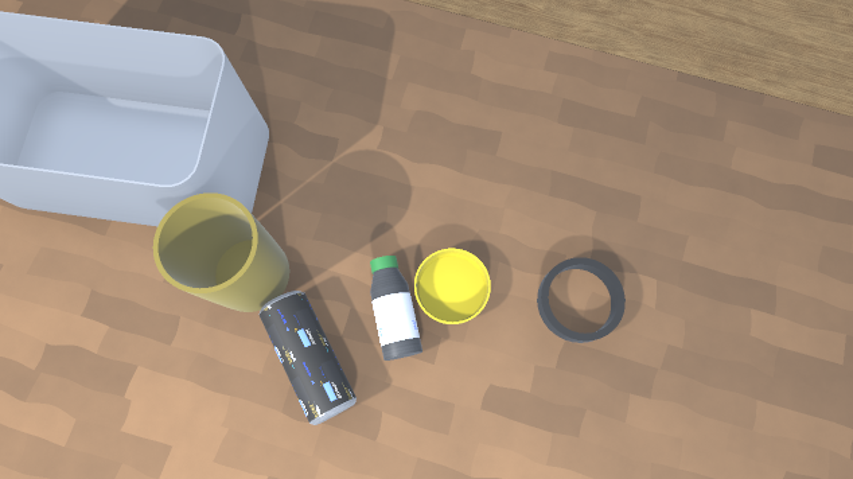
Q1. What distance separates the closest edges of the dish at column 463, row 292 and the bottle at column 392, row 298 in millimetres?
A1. 5 mm

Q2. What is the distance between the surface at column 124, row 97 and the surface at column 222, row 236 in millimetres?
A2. 238 mm

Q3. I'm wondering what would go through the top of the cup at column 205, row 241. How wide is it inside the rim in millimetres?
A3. 85 mm

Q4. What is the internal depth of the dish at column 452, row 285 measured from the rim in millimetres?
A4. 20 mm

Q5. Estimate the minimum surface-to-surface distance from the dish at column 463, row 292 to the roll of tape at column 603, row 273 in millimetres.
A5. 56 mm

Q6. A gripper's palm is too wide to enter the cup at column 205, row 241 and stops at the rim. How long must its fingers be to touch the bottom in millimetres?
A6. 139 mm

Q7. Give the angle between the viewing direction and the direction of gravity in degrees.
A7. 15 deg

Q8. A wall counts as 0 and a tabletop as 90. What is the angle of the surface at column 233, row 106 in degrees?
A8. 0 deg

